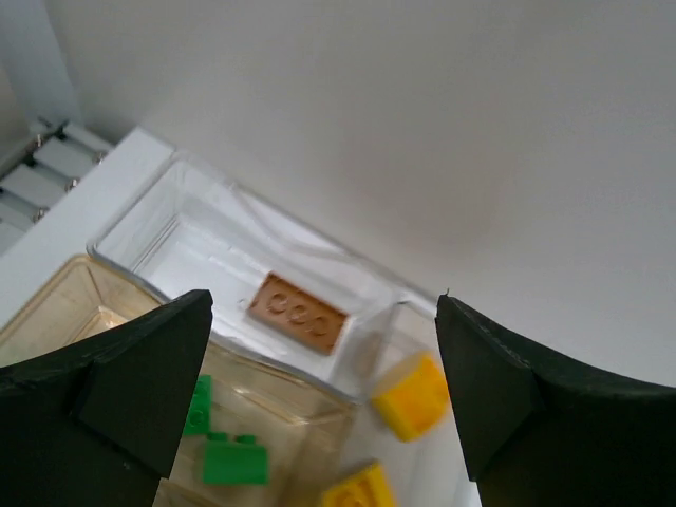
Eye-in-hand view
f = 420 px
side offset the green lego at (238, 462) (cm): left 4
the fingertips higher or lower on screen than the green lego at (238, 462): higher
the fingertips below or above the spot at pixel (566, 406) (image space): above
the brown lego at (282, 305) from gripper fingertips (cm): 13
